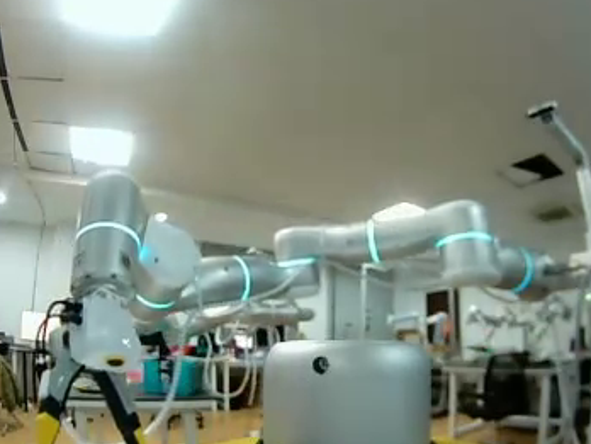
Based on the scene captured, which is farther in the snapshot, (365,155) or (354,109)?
(365,155)

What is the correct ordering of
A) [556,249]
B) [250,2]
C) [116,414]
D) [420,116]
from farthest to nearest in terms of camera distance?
[556,249], [420,116], [250,2], [116,414]

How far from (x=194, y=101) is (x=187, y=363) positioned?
186.0 cm

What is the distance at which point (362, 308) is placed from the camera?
502.8 cm

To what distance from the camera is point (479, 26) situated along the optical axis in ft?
5.282

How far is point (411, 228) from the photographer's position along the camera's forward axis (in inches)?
29.84

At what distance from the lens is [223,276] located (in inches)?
25.19

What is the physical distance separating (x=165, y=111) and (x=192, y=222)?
2.222 meters

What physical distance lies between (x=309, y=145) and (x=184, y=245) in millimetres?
2678

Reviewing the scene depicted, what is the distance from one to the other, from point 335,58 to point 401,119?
81.5cm

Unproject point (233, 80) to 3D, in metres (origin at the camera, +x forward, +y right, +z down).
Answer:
(2.321, -0.445, -0.973)

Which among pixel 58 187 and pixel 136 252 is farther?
pixel 58 187

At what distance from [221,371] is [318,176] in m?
3.006

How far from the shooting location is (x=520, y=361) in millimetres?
2281

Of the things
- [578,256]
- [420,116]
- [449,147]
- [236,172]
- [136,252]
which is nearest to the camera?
[136,252]

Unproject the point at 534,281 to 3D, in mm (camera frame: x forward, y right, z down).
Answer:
(780, 618, 136)

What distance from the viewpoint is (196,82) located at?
2.323 metres

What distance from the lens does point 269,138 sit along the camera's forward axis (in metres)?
3.034

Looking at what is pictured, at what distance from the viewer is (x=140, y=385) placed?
145.8 centimetres

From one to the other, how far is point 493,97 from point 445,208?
1955mm

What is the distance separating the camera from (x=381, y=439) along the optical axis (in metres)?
0.072

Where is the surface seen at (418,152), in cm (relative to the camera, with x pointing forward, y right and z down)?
(302.9, 106.2, -64.5)

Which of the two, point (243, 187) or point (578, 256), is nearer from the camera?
point (578, 256)
